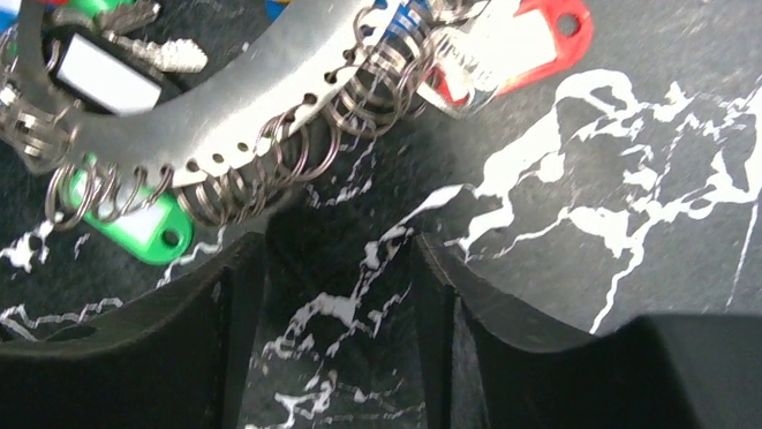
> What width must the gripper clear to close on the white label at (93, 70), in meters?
Just about 0.014 m.
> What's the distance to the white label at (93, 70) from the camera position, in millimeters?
Roughly 149 mm from the viewpoint.
